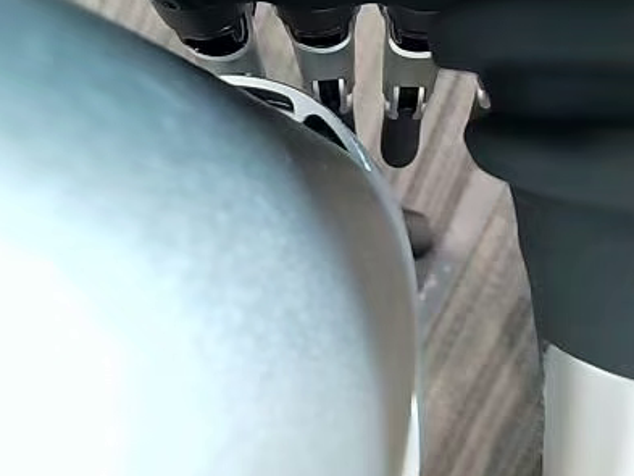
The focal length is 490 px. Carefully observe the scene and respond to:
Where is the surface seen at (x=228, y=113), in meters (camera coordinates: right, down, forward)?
(-0.012, -0.017, 0.071)

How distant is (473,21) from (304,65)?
117 millimetres

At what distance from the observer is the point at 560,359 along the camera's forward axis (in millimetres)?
66

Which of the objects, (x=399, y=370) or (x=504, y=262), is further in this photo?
(x=504, y=262)

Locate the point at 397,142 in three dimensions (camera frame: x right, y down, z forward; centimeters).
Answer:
(3.1, -3.7, 18.6)

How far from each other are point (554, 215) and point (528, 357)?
582 millimetres

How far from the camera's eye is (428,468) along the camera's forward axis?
58.3 centimetres

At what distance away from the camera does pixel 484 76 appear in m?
0.060

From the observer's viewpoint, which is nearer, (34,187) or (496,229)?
(34,187)

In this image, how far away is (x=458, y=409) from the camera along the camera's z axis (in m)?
0.579

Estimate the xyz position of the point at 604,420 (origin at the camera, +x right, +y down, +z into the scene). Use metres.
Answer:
(0.039, 0.025, 0.062)

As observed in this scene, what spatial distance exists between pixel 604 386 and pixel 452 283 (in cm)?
53.3

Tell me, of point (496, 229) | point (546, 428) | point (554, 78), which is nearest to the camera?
point (554, 78)

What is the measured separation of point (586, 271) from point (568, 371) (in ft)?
0.054

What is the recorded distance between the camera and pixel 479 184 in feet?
1.877

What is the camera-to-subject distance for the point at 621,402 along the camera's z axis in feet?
0.197

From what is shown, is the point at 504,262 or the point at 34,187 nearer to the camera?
the point at 34,187

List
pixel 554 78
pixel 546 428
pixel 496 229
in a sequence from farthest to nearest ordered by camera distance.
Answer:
pixel 496 229 > pixel 546 428 > pixel 554 78

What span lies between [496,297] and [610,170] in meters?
0.561

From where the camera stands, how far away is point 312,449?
6.3cm

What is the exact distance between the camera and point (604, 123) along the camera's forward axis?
0.050 metres

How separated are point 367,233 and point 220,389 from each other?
43 mm

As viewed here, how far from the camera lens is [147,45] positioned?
0.070m
